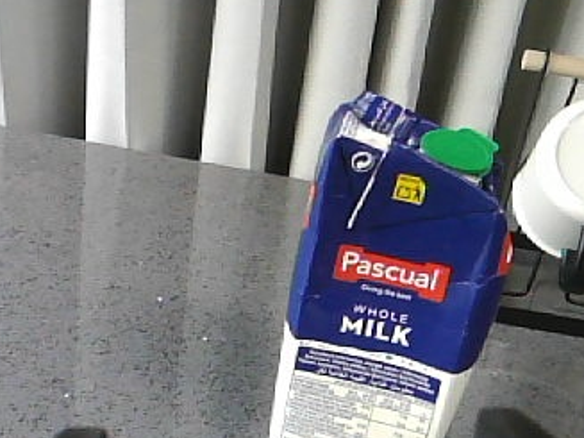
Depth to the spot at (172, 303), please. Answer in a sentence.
It's 23.2 in away.
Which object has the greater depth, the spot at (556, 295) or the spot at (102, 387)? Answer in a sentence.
The spot at (556, 295) sits farther back.
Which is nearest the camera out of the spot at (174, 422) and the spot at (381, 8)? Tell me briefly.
The spot at (174, 422), I think.
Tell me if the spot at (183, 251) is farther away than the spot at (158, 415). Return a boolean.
True
